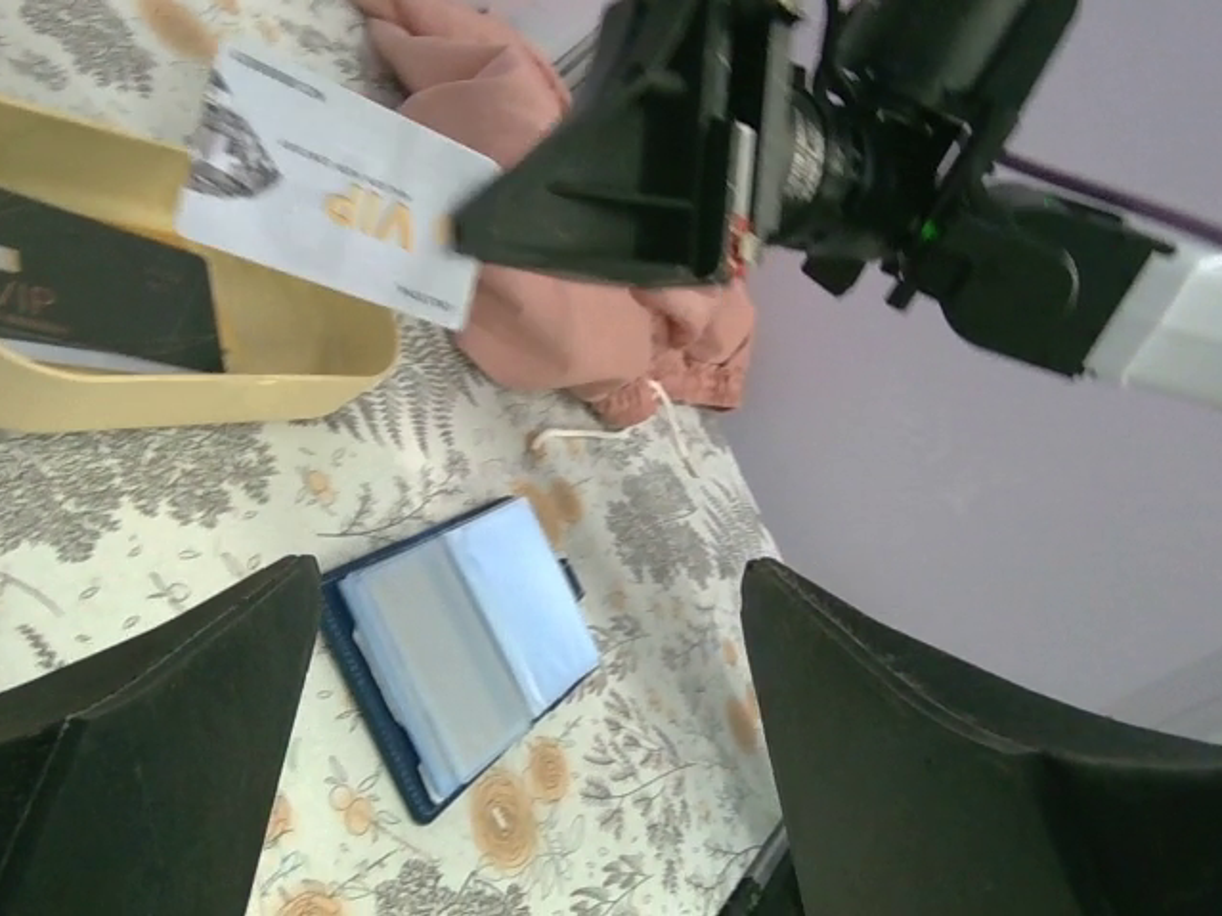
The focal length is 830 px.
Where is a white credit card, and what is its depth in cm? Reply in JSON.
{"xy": [327, 186], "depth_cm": 22.2}
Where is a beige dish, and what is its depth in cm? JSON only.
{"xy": [310, 339], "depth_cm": 37.6}
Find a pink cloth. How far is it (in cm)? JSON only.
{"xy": [591, 339], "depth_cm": 50.4}
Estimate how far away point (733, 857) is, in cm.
47.7
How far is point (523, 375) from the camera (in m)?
0.497
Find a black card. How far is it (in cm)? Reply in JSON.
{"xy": [81, 285], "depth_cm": 26.7}
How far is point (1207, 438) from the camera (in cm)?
64.5
